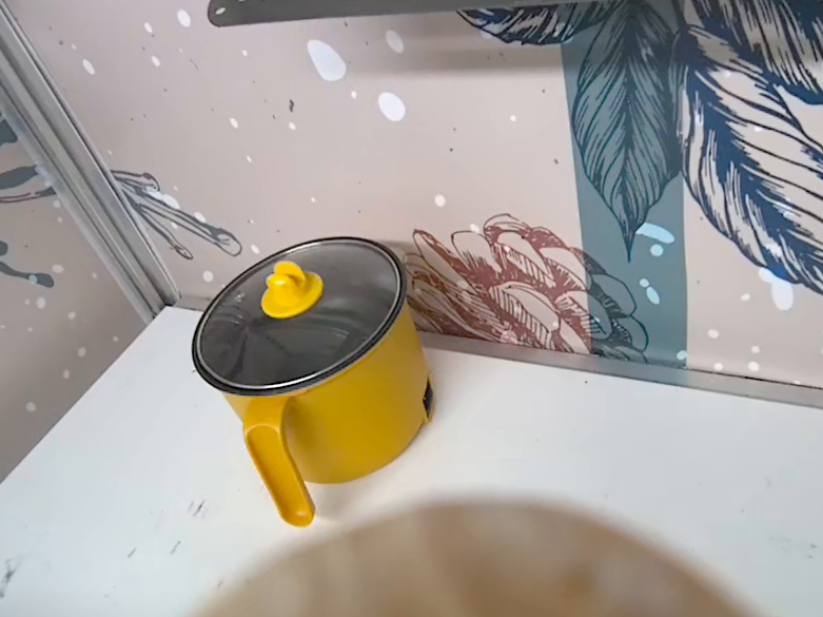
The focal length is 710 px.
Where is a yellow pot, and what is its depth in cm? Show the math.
Position in the image: (310, 352)
Edge pixels: (241, 417), (411, 319)
Apparent size = √((411 - 241)² + (417 - 319)²) = 196 px
Real size ≈ 14.0 cm
Distance from the camera = focal length · real size / apparent size = 710 · 14.0 / 196 = 50.7 cm
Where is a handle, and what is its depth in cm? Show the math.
Position in the image: (268, 409)
Edge pixels: (262, 397), (291, 524)
Apparent size = √((291 - 262)² + (524 - 397)²) = 130 px
Real size ≈ 9.7 cm
Distance from the camera = focal length · real size / apparent size = 710 · 9.7 / 130 = 53.0 cm
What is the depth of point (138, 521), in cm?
61.9
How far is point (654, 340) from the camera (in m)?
0.624
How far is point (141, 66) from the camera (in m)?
0.650
